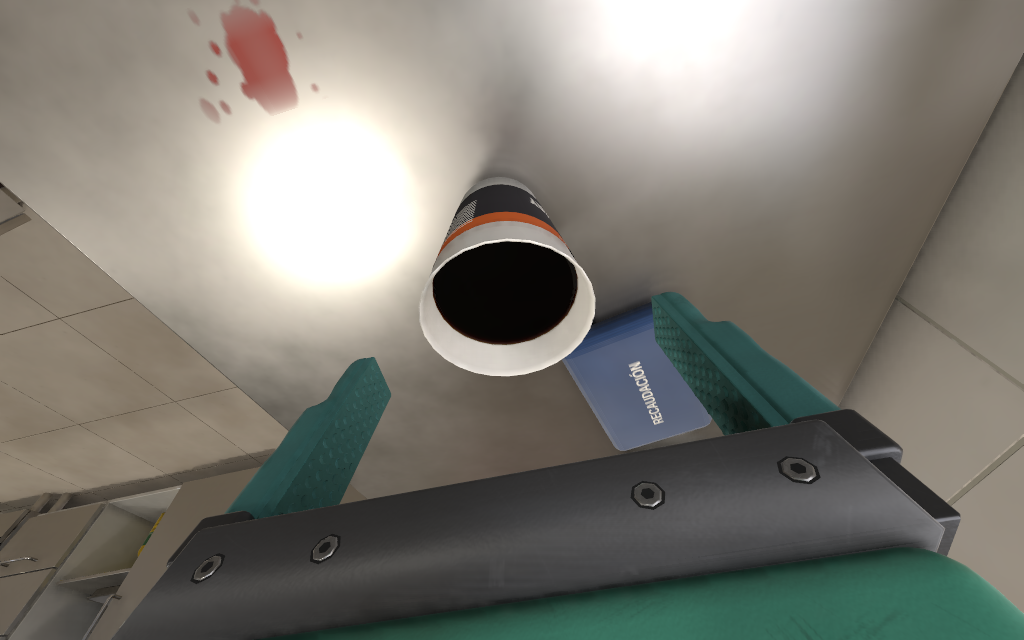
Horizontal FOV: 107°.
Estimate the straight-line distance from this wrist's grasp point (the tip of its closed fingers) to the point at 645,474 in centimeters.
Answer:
9.7

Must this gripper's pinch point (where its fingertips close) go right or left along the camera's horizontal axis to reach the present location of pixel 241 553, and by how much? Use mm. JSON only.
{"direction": "left", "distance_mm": 45}

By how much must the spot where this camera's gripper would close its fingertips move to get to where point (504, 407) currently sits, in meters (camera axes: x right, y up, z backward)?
(-0.008, -0.081, -0.246)

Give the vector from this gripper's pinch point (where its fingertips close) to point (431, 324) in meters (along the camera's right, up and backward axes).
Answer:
(-0.041, 0.009, -0.035)

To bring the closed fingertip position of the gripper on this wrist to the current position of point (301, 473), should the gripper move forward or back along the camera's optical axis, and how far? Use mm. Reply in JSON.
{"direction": "back", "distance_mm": 52}

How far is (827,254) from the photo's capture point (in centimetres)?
29.8

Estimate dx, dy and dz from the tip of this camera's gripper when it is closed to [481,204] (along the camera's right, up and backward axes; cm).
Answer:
(-1.6, 7.2, -4.5)

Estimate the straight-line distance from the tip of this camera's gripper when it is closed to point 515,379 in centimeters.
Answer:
22.3

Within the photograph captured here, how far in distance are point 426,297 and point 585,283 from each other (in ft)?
0.243

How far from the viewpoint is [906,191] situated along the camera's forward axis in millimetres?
267

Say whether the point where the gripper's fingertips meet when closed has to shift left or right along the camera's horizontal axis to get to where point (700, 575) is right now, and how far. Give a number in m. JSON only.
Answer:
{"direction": "right", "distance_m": 0.022}

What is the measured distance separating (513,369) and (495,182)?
0.114 m

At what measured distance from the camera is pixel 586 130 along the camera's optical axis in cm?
22.7

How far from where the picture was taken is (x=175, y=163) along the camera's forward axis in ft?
0.736

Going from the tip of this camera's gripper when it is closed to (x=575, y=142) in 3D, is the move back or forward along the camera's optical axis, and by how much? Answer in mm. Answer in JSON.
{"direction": "forward", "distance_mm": 79}

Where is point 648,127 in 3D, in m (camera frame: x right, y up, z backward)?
(0.082, 0.116, -0.228)

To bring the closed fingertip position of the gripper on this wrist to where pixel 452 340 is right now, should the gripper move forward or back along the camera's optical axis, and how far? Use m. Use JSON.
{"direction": "forward", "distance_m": 0.050}

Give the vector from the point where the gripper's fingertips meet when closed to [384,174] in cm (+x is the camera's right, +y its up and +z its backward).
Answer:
(-8.0, 10.2, -8.4)

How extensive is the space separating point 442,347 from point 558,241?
0.078 meters

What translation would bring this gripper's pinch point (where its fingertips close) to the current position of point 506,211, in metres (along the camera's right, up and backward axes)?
(-0.003, 0.064, -0.029)
